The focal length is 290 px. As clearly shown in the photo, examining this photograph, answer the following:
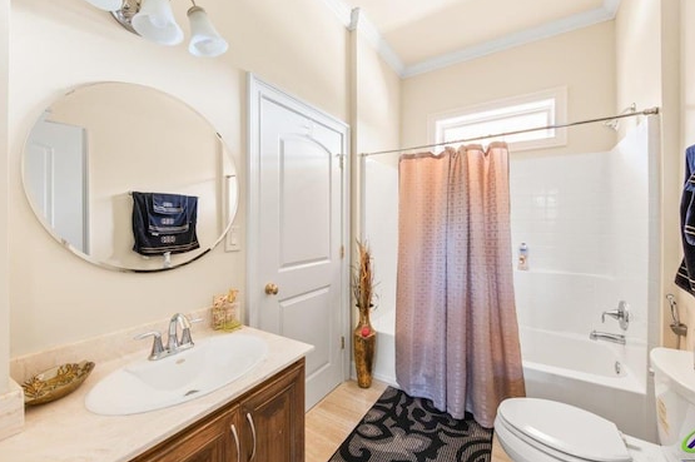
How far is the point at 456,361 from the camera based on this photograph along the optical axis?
195 cm

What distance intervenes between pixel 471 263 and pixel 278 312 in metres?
1.26

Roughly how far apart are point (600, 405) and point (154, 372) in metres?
2.21

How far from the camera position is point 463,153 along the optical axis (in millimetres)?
1950

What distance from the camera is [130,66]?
110 centimetres

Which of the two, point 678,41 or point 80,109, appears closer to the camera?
point 80,109

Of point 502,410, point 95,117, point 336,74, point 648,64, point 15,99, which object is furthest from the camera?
point 336,74

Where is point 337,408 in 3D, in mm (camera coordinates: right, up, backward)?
(-67, -1195, -2046)

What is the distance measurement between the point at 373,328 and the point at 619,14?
119 inches

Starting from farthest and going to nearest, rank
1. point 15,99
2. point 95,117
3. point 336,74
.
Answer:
1. point 336,74
2. point 95,117
3. point 15,99

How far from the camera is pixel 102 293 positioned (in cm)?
106

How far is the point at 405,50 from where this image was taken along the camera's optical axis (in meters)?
2.77

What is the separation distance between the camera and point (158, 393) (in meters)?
1.04

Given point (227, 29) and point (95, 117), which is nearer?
point (95, 117)

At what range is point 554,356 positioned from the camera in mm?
2429

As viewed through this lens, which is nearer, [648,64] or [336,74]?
[648,64]

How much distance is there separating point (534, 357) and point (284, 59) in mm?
2961

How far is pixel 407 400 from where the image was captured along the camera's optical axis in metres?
2.12

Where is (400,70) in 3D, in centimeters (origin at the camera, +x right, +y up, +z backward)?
(56, 171, -305)

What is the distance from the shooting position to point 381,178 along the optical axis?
2678 mm

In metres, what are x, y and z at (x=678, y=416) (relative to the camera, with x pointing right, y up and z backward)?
(1.12, -0.62, -1.03)

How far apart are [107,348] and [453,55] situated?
3.34 m

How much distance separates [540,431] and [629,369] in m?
1.09
